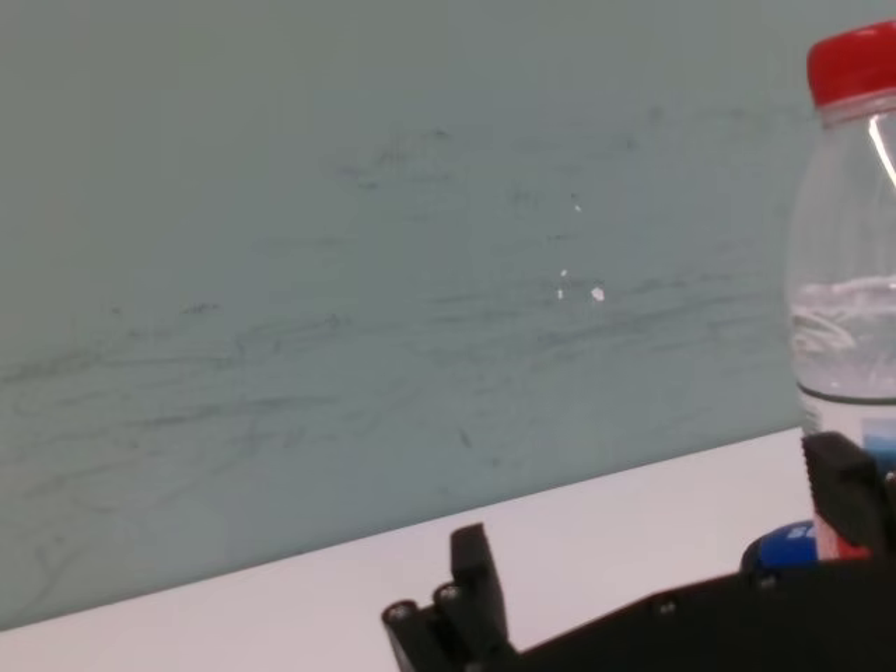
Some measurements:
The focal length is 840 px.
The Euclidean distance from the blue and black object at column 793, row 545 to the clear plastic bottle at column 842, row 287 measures 15 cm.
